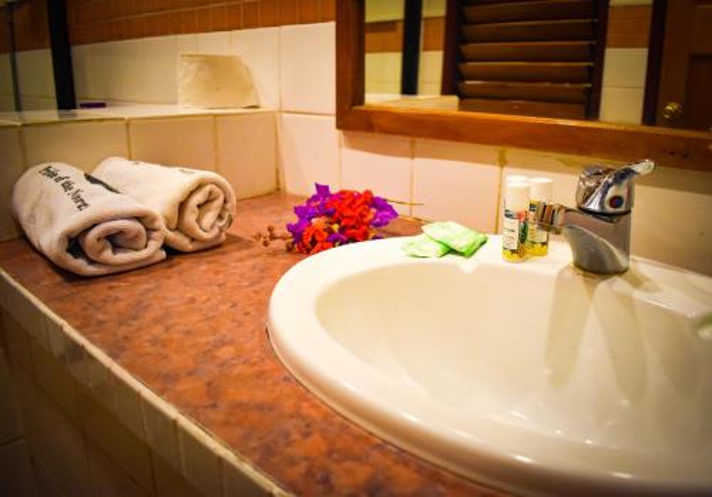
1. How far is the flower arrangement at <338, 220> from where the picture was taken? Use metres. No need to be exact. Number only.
0.89
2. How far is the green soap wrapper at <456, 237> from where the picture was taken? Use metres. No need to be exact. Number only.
0.83
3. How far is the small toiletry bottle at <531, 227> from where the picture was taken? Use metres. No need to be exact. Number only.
0.79
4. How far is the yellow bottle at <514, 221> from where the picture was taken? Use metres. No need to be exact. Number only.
0.79
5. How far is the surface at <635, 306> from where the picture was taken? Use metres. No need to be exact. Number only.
0.72
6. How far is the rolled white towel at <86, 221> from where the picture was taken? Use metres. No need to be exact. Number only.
0.80
